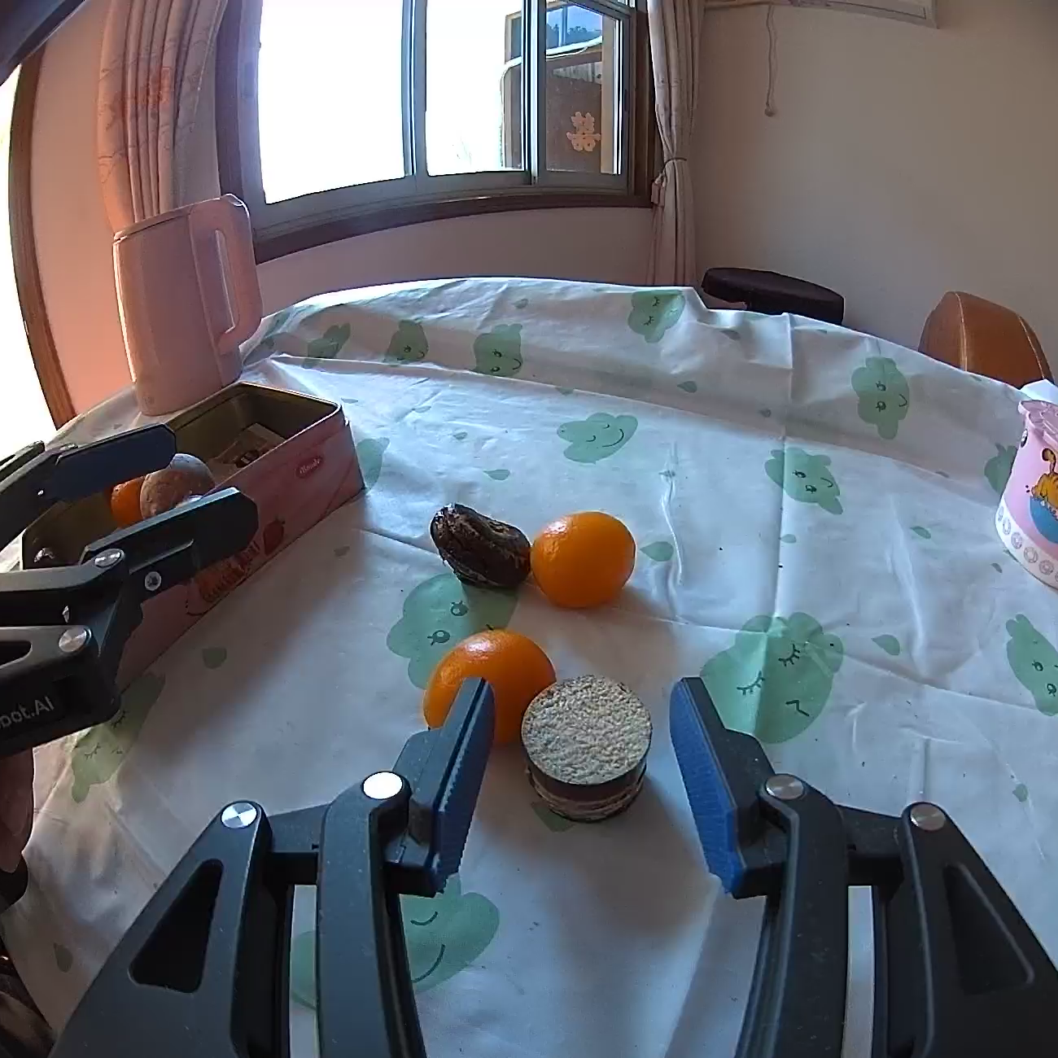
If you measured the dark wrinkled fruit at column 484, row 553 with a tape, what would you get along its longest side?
About 4.1 centimetres.
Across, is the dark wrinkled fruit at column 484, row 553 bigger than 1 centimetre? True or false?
true
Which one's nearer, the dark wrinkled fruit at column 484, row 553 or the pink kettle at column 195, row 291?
It looks like the dark wrinkled fruit is nearer.
